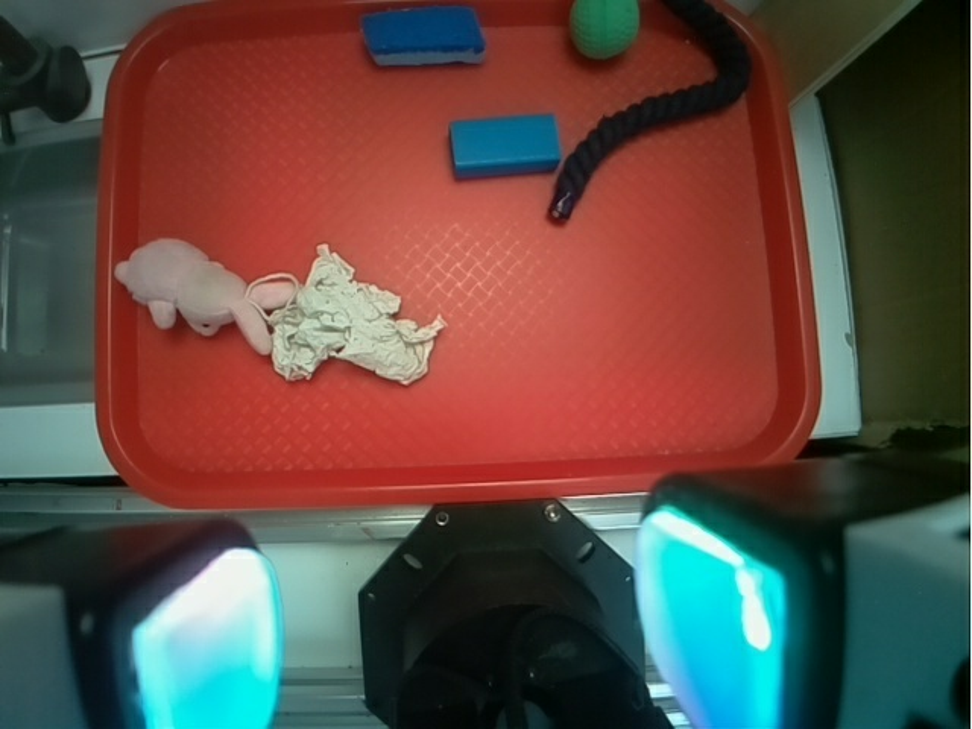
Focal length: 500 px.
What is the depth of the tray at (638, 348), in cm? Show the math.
Physical span ≈ 40.3 cm
Edges: (99, 254), (807, 254)
Span in pixels = 807 - 99 = 708 px
Depth = focal length · physical span / span in pixels = 500 · 40.3 / 708 = 28.5 cm
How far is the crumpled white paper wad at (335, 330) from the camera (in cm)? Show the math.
Physical span ≈ 7.6 cm
Edges: (291, 302), (414, 382)
Span in pixels = √((414 - 291)² + (382 - 302)²) = 147 px
Depth = focal length · physical span / span in pixels = 500 · 7.6 / 147 = 25.9 cm
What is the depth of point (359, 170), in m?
0.29
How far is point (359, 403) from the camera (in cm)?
27.9
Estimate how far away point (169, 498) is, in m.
0.26
